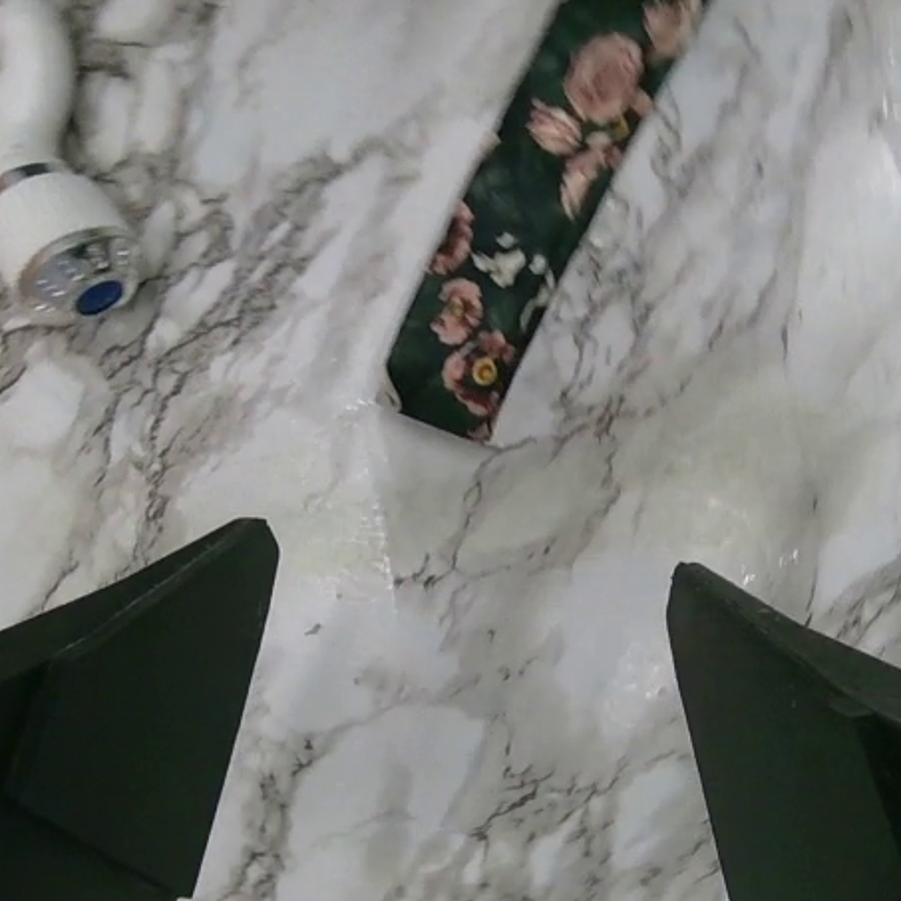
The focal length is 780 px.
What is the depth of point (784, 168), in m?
0.232
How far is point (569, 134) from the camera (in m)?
0.224
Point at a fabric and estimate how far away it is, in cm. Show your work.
Location: (605, 58)
Edges: (477, 170), (587, 225)
Size in pixels = sqrt((587 - 477)**2 + (225 - 170)**2) = 123 px
Real size ~ 3.6 cm
Depth = focal length * real size / size in pixels = 780 * 3.6 / 123 = 22.8 cm
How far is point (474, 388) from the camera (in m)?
0.223
